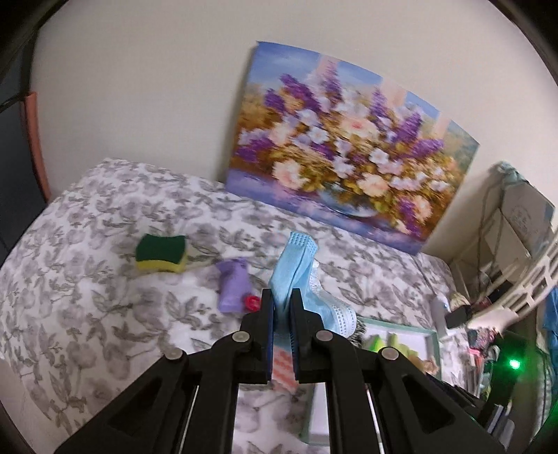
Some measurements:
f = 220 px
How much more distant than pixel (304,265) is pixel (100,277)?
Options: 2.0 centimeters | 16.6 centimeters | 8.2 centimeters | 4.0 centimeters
16.6 centimeters

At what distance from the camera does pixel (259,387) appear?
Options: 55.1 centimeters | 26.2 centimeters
26.2 centimeters

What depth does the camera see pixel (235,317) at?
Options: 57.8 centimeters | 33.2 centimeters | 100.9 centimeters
33.2 centimeters

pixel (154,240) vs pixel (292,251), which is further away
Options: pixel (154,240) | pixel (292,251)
pixel (154,240)

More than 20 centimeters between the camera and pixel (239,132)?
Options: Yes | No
Yes

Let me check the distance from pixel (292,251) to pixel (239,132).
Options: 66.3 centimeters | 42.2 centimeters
42.2 centimeters

